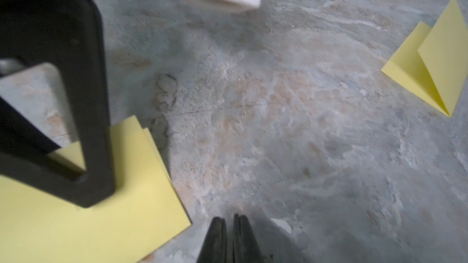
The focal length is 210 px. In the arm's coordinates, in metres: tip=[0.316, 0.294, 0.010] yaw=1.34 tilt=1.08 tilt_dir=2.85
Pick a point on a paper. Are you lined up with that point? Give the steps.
Paper: pixel (34, 235)
Going straight down, the gripper lands at: (225, 234)
Offset right in the picture ≈ -0.085 m
Offset up in the picture ≈ -0.002 m
Picture right, in the arm's axes = (cos(yaw), sin(yaw)) = (cos(1.34), sin(1.34)) = (0.229, 0.973)
Picture up, in the arm's axes = (-sin(yaw), cos(yaw)) = (-0.973, 0.229)
Move = offset right × picture right + offset up × picture up = -0.085 × (0.229, 0.973) + (-0.002) × (-0.973, 0.229) = (-0.018, -0.083) m
New position = tip + move = (0.316, 0.294) + (-0.018, -0.083) = (0.298, 0.211) m
Length of the move = √((-0.018)² + (-0.083)²) = 0.085 m
Lined up (within 0.02 m)? 0.085 ≥ 0.02, so no
